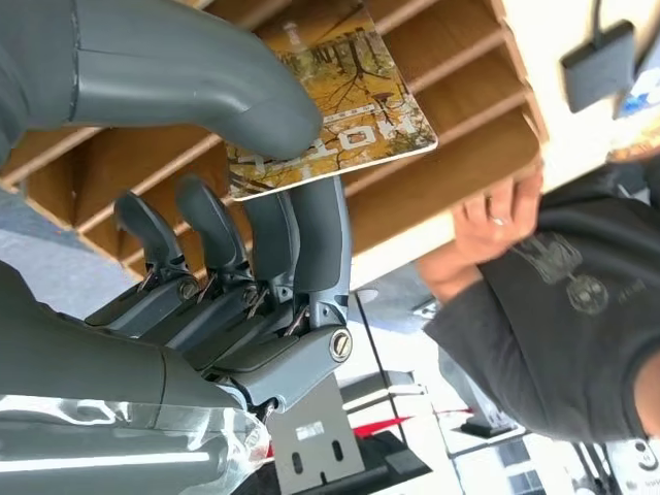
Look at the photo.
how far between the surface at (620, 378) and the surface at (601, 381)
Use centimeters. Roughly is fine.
2 cm
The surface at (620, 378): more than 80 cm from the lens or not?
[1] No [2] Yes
1
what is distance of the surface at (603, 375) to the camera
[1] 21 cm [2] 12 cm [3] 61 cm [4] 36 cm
3
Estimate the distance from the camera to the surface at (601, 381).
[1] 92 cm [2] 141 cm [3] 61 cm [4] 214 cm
3
